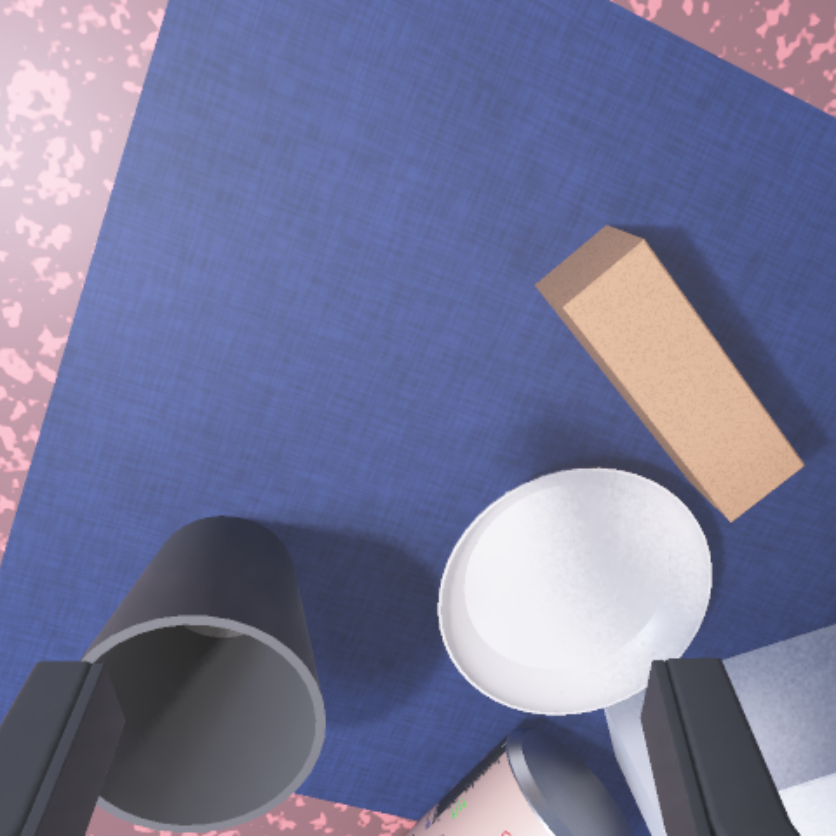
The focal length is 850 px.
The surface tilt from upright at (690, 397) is 90°.
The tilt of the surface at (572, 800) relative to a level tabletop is 90°.
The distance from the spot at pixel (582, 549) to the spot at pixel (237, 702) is 14.5 cm.
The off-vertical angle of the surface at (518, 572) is 90°.
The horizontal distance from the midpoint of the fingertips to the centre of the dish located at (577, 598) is 12.9 cm.
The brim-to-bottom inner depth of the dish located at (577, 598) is 1.4 cm.
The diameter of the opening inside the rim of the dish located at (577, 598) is 11.0 cm.
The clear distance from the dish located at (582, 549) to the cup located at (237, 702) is 5.2 cm.
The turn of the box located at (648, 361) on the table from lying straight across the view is 50°.
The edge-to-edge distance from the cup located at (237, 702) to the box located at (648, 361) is 13.1 cm.
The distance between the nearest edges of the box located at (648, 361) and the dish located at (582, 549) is 0.8 cm.
